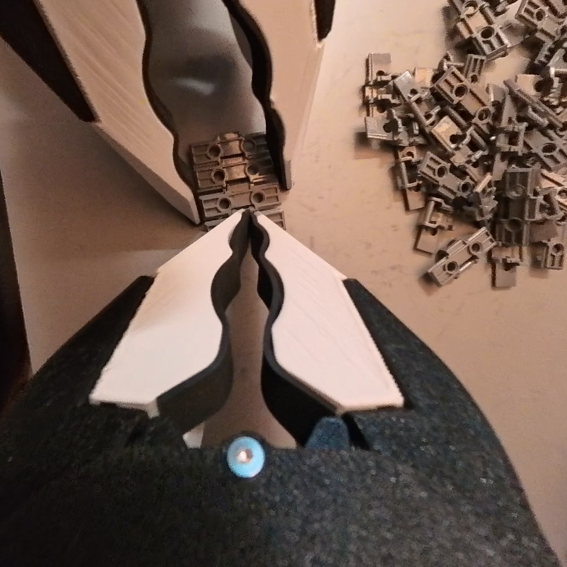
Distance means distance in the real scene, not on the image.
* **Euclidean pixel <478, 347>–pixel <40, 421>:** 20.1 centimeters
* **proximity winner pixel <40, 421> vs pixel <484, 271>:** pixel <40, 421>
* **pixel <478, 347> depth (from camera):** 19.4 centimeters
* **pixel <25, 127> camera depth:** 13.3 centimeters
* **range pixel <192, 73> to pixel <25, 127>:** 8.2 centimeters
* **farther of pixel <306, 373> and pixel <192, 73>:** pixel <192, 73>
